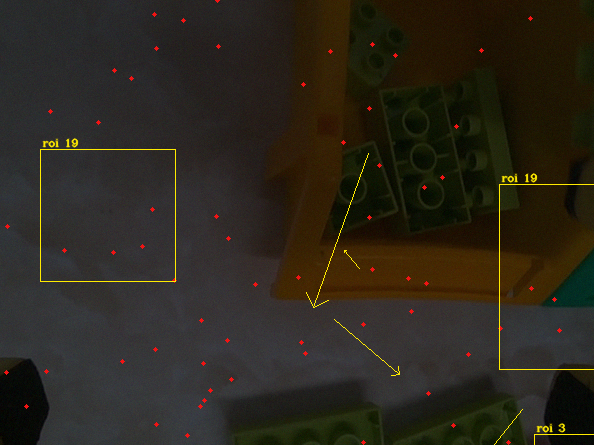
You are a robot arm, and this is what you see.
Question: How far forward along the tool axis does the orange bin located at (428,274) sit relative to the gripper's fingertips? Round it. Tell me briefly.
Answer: 10 centimetres.

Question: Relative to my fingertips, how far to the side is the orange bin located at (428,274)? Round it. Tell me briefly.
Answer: Should be 5 centimetres to the right.

